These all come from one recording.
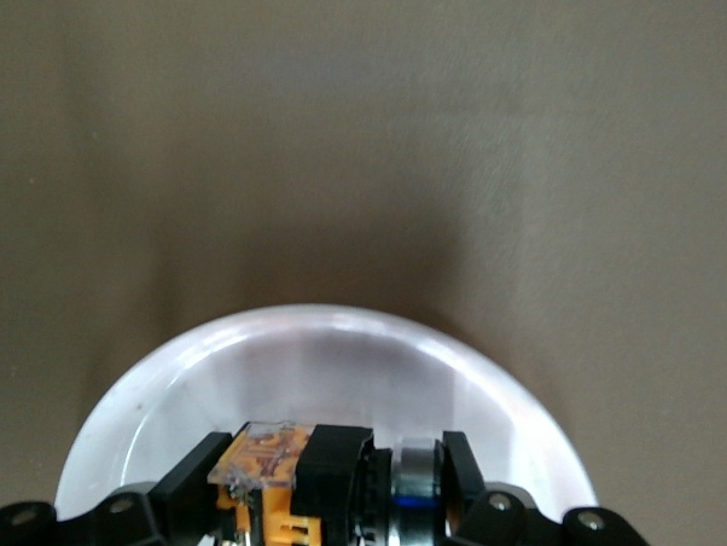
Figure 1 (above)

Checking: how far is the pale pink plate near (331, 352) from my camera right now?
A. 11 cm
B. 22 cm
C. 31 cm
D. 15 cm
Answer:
D.
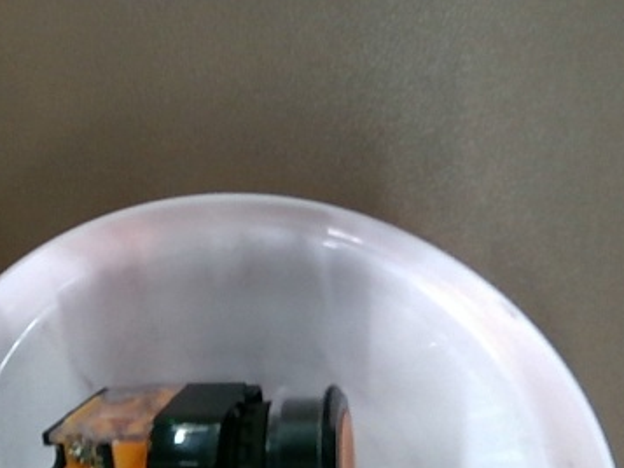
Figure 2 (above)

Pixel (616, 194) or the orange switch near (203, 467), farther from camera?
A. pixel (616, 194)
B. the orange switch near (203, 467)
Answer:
A.
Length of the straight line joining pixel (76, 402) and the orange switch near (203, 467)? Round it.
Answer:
5 cm
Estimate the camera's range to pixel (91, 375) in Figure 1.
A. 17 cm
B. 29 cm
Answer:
A.
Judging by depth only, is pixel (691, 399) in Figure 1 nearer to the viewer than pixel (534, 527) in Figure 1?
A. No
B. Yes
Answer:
A.
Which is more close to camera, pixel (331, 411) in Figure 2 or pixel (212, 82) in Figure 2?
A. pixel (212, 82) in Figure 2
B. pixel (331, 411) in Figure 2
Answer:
B.
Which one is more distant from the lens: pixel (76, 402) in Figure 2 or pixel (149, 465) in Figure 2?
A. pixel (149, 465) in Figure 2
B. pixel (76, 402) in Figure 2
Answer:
B.
